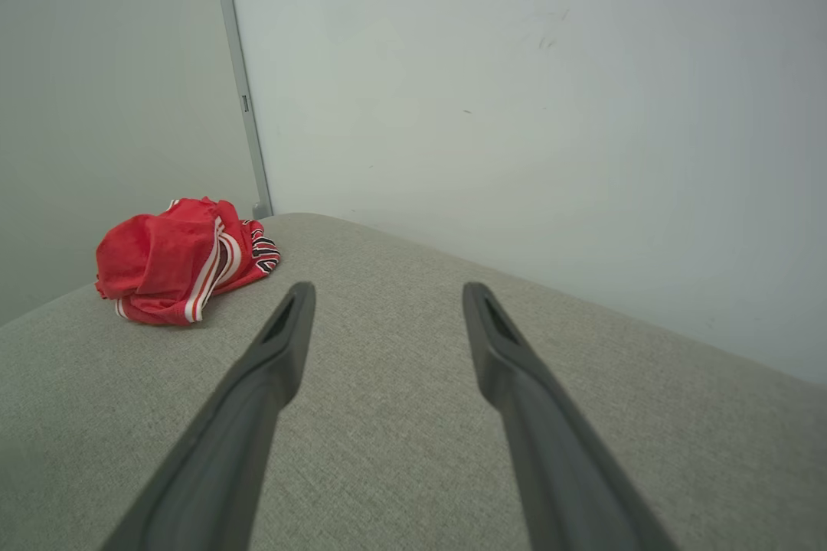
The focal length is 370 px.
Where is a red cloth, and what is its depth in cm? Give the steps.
Pixel: (181, 255)
Endpoints: (150, 215), (207, 298)
Span in pixels = sqrt((207 - 150)^2 + (298 - 215)^2) = 101 px
Physical span ≈ 9.8 cm
Distance from the camera = focal length * physical span / span in pixels = 370 * 9.8 / 101 = 35.9 cm
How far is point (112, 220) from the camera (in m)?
0.777
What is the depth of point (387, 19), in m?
0.600
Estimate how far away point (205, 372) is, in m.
0.311
